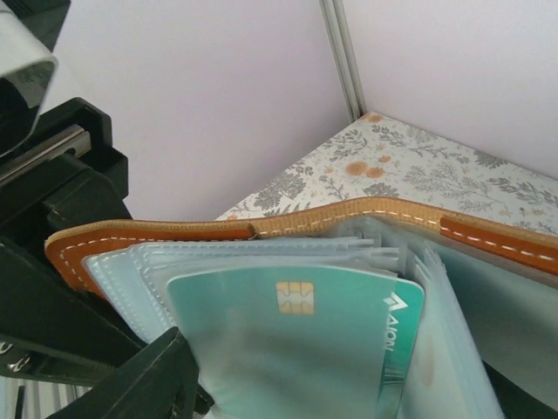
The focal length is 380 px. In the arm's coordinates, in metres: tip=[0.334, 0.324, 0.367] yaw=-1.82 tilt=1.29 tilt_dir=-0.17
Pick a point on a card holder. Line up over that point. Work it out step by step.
Card holder: pixel (540, 253)
Going straight down, the gripper lands at: (308, 346)
Error right in the picture: about 0.050 m
Error up in the picture: about -0.004 m
Picture right, in the arm's axes = (cos(yaw), sin(yaw)) = (cos(-1.82), sin(-1.82)) = (-0.247, -0.969)
Picture up, in the arm's axes = (-sin(yaw), cos(yaw)) = (0.969, -0.247)
Move = error right * picture right + error up * picture up = 0.050 * (-0.247, -0.969) + (-0.004) * (0.969, -0.247) = (-0.016, -0.047) m
New position = tip + move = (0.334, 0.324) + (-0.016, -0.047) = (0.318, 0.277) m
Distance to move = sqrt((-0.016)^2 + (-0.047)^2) = 0.050 m
Already lined up (within 0.02 m)? 0.050 >= 0.02, so no
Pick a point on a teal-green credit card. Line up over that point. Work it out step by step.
Teal-green credit card: pixel (295, 340)
Going straight down, the gripper lands at: (308, 346)
Error right in the picture: about 0.002 m
Error up in the picture: about -0.007 m
Picture right, in the arm's axes = (cos(yaw), sin(yaw)) = (cos(-1.82), sin(-1.82)) = (-0.247, -0.969)
Picture up, in the arm's axes = (-sin(yaw), cos(yaw)) = (0.969, -0.247)
Move = error right * picture right + error up * picture up = 0.002 * (-0.247, -0.969) + (-0.007) * (0.969, -0.247) = (-0.007, 0.000) m
New position = tip + move = (0.334, 0.324) + (-0.007, 0.000) = (0.327, 0.324) m
Distance to move = sqrt((-0.007)^2 + 0.000^2) = 0.007 m
Already lined up (within 0.02 m)? 0.007 < 0.02, so yes
